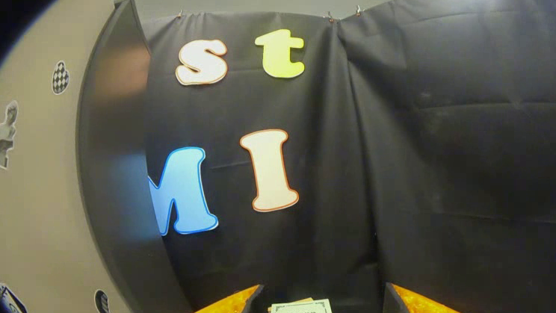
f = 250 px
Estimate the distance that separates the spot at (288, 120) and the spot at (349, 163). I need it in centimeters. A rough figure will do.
My estimate is 29 cm.
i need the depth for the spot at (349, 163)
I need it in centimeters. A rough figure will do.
86 cm.
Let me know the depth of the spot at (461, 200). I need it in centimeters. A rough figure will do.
That's 53 cm.
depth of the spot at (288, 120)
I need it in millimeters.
The depth is 883 mm.
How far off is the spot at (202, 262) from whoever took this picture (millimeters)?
I'd say 726 mm.
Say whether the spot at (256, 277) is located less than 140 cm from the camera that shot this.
Yes.
